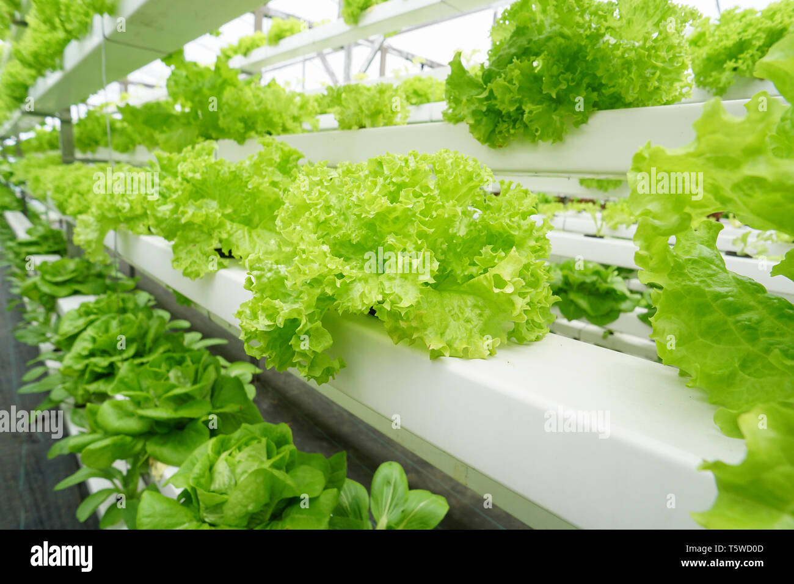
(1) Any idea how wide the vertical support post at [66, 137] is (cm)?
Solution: about 5.8 centimeters
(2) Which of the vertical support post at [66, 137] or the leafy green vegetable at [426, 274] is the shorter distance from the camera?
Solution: the leafy green vegetable
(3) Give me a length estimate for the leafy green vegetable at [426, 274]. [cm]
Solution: about 29.8 centimeters
